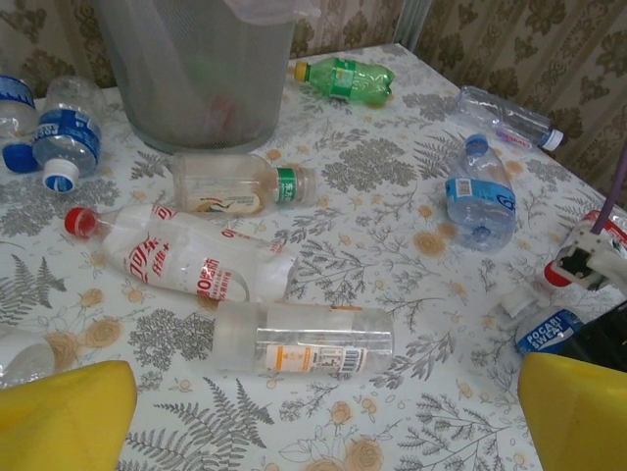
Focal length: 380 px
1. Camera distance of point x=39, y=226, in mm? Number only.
396
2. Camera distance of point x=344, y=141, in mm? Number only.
577
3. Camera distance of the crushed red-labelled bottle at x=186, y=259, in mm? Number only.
355
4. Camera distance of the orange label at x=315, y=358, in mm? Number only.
314
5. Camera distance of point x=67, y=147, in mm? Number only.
403
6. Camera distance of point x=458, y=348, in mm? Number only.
391
